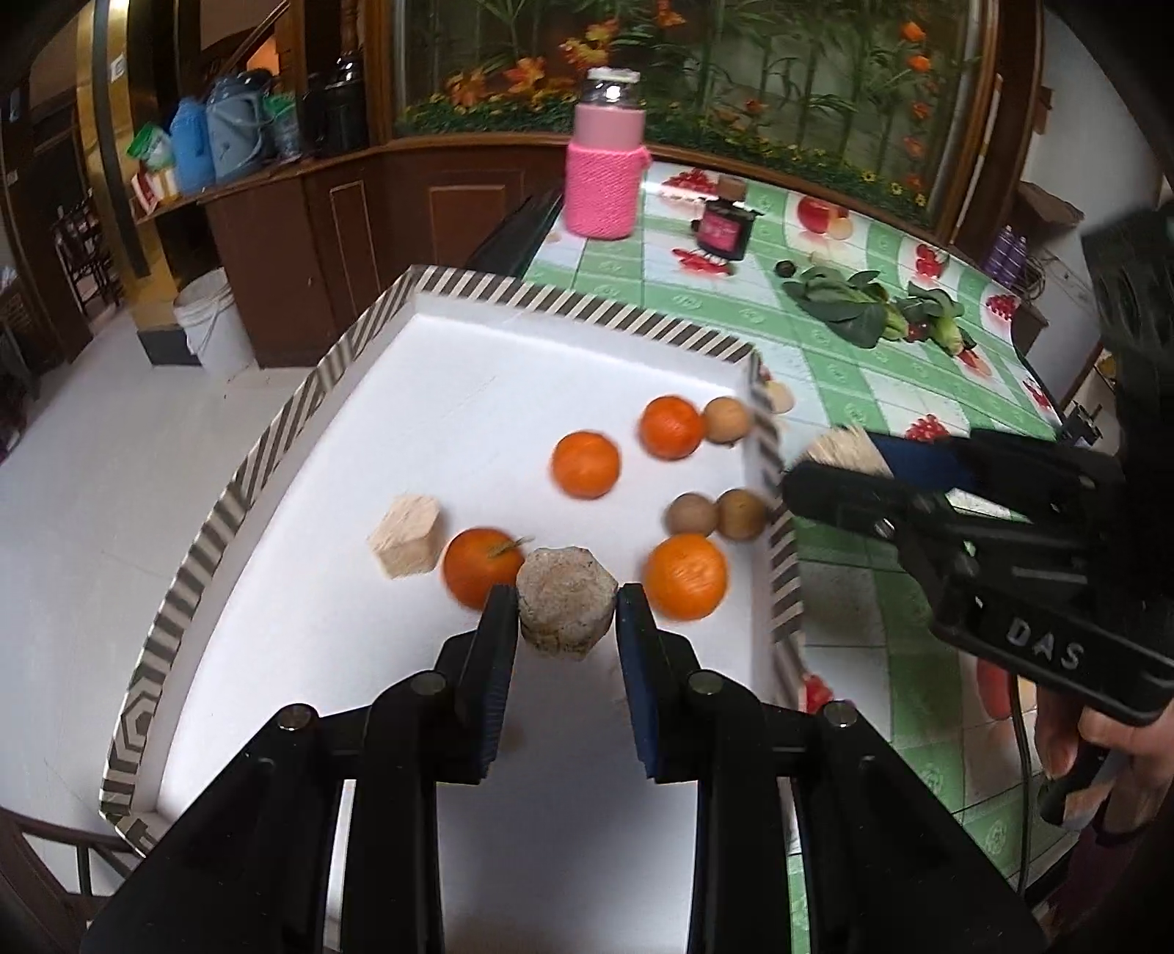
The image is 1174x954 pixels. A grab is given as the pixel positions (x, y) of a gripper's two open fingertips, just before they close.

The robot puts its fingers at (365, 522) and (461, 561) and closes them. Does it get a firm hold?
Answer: Yes

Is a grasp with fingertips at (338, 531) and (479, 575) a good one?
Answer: Yes

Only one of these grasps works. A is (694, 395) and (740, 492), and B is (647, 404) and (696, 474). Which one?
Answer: B

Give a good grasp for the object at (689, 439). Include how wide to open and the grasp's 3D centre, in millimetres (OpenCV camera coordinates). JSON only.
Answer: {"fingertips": [[630, 407], [682, 478]], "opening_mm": 51, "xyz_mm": [47, -21, 229]}

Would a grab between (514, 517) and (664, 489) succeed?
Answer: No

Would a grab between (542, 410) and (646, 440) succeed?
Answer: No

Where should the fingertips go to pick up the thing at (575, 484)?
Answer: [[525, 460], [641, 489]]

